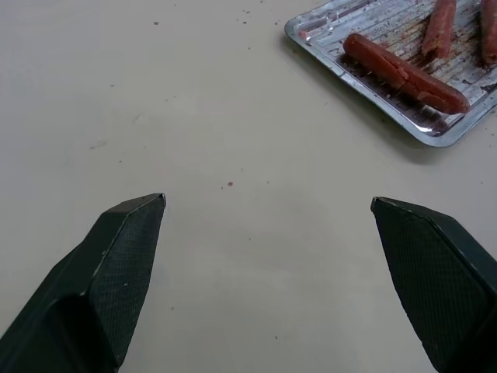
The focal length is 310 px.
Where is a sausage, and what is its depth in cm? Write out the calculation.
Pixel: (404, 77)
Edge pixels: (344, 42), (466, 112)
Span in pixels = sqrt((466 - 344)^2 + (112 - 42)^2) = 141 px
Real span: about 8.4 cm
Depth = focal length * real span / span in pixels = 310 * 8.4 / 141 = 18.5 cm
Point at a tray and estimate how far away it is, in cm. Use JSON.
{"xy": [396, 23], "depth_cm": 22.1}
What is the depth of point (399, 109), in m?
0.18
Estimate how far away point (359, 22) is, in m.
0.22
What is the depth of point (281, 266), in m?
0.12
